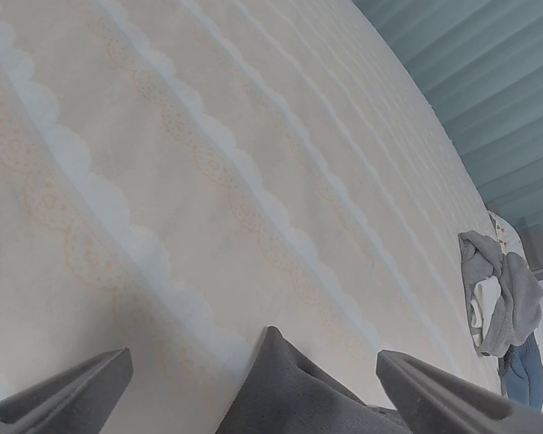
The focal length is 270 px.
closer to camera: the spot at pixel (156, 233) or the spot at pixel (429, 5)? The spot at pixel (156, 233) is the nearer one.
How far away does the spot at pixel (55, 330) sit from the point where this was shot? Estimated at 2.8 in.
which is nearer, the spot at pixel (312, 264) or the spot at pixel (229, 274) The spot at pixel (229, 274) is closest.
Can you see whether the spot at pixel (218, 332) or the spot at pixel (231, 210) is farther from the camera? The spot at pixel (231, 210) sits farther back.
